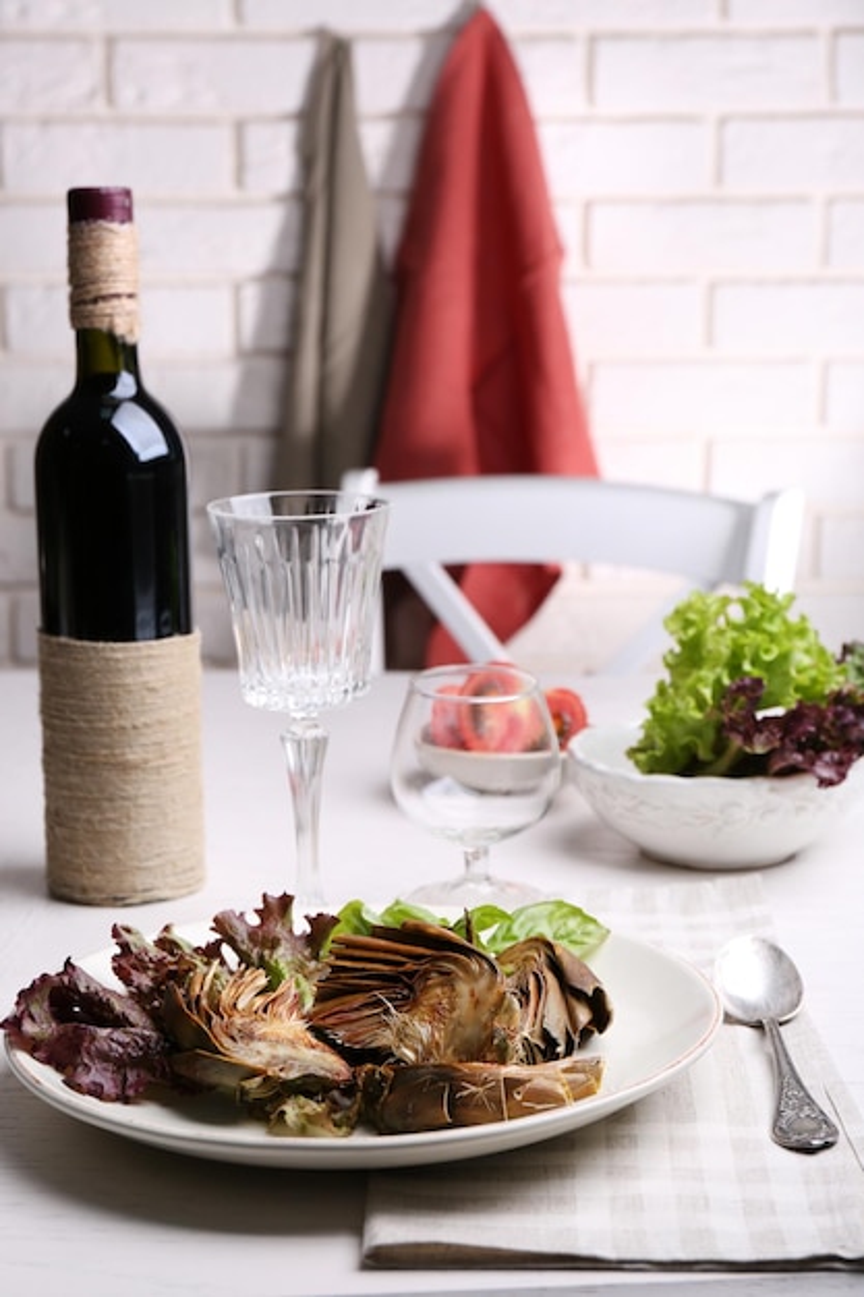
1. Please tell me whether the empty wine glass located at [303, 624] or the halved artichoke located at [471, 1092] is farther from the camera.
empty wine glass
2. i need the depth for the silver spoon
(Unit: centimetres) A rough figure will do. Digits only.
107
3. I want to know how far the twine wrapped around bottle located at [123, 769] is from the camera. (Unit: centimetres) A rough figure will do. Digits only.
121
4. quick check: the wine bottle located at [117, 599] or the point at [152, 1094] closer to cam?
point at [152, 1094]
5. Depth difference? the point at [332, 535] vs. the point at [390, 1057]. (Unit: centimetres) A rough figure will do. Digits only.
22
